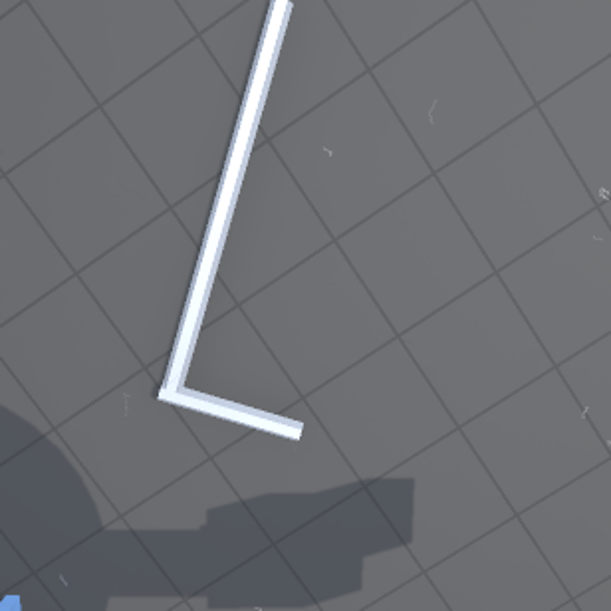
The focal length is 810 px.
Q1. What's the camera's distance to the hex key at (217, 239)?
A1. Estimated at 15.8 centimeters.

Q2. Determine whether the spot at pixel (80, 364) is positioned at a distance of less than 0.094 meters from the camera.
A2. no

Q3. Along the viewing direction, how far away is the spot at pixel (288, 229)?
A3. Depth: 16.1 centimeters.

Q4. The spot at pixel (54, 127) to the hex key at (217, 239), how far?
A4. They're about 3.8 centimeters apart.

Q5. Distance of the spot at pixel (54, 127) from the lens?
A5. Roughly 15.9 centimeters.

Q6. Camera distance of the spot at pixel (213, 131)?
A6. Somewhere near 15.9 centimeters.

